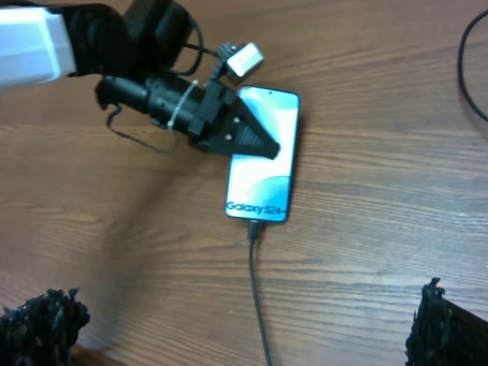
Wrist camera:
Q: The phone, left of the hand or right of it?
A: It's right for the phone.
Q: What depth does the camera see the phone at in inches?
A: Close to 16.2 inches.
